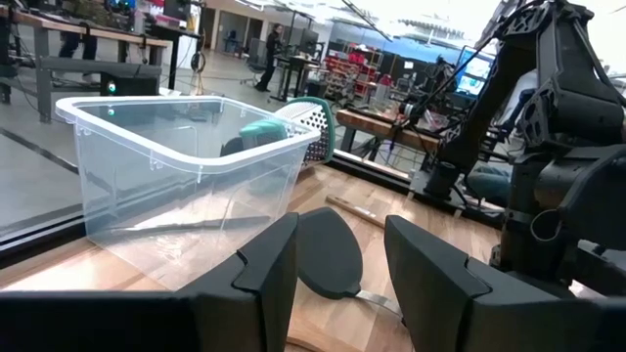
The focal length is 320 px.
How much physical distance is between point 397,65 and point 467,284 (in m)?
4.59

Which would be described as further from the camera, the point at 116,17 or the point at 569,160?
the point at 116,17

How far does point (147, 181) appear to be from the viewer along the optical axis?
28.5 cm

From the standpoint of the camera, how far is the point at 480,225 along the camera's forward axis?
70.0cm

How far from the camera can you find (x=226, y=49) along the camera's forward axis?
15.179 ft

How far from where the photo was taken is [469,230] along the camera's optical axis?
65.7 centimetres

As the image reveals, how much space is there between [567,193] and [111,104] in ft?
1.46

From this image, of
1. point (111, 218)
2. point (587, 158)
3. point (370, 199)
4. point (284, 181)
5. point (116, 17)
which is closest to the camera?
point (587, 158)

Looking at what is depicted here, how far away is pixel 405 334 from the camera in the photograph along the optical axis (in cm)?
34.4

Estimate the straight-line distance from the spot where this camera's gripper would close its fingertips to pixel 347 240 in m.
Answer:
0.31

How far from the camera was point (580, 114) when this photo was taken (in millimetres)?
307

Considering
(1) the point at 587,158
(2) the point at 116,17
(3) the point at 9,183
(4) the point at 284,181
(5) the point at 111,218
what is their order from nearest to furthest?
1. (1) the point at 587,158
2. (5) the point at 111,218
3. (4) the point at 284,181
4. (3) the point at 9,183
5. (2) the point at 116,17

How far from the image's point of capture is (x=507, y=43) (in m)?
0.47

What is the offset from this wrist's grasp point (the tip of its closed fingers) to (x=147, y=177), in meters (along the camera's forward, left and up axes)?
(0.174, 0.162, 0.021)

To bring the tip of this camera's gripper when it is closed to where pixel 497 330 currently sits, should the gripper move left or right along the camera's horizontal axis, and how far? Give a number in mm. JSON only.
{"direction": "right", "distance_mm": 20}

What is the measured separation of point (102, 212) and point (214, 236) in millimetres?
125

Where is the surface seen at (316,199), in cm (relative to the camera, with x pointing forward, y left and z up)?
(61.5, -0.2, -4.0)

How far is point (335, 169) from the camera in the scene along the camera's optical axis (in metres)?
0.81

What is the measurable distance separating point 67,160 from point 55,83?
1.28 meters

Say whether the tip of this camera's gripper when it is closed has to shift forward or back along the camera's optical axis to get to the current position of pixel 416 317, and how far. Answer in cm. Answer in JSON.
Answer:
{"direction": "back", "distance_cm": 2.8}

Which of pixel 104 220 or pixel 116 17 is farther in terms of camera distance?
pixel 116 17

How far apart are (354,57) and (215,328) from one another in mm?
4648

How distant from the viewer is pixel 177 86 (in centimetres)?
349.0

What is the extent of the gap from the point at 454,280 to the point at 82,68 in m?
3.31

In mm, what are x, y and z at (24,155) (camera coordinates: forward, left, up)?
(2180, 2022, 164)

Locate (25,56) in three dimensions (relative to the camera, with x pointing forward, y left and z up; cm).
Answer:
(303.4, 279.9, 119.2)

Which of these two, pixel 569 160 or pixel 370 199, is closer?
pixel 569 160
